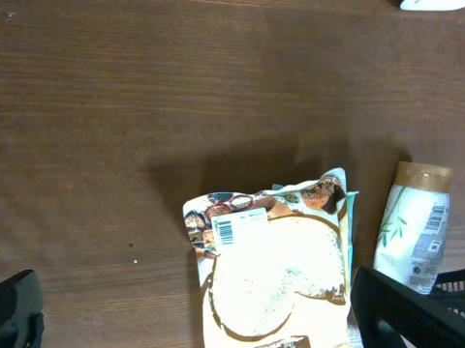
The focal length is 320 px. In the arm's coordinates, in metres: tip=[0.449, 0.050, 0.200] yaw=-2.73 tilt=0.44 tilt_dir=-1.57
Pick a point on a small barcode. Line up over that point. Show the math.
Small barcode: at (433, 223)
Going straight down, the gripper lands at: (156, 199)
Error right in the image ≈ 0.271 m
Error up in the image ≈ -0.024 m
Image right, in the arm's axes = (cos(yaw), sin(yaw)) = (cos(-2.73), sin(-2.73)) = (-0.916, -0.400)
Image up, in the arm's axes = (-sin(yaw), cos(yaw)) = (0.400, -0.916)
Move = error right × image right + error up × image up = 0.271 × (-0.916, -0.400) + (-0.024) × (0.400, -0.916) = (-0.258, -0.086) m
New position = tip + move = (0.449, 0.050) + (-0.258, -0.086) = (0.191, -0.036) m
Distance to move = √((-0.258)² + (-0.086)²) = 0.272 m
Lined up to begin with (within 0.02 m)? 0.272 ≥ 0.02, so no
